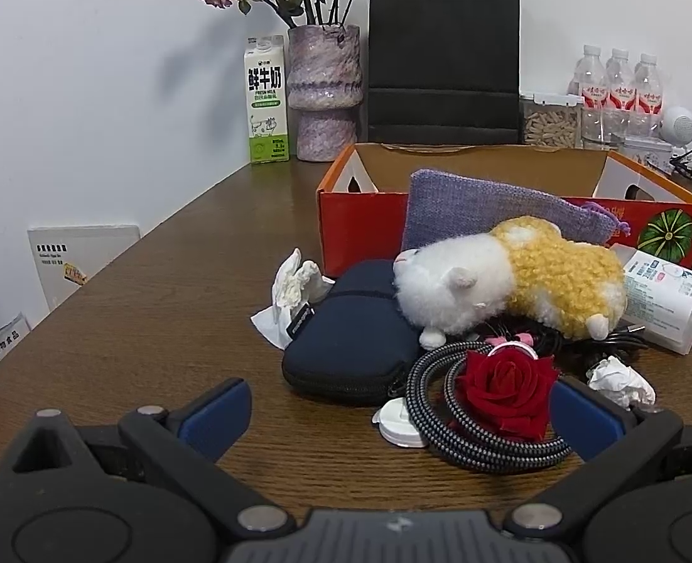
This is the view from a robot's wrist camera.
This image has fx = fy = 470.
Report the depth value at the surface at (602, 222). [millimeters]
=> 275 millimeters.
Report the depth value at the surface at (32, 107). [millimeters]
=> 963 millimeters.
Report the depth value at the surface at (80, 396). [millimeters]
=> 254 millimeters.
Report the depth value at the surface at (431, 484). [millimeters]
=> 191 millimeters.
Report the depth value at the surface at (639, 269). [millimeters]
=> 267 millimeters.
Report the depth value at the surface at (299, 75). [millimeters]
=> 742 millimeters.
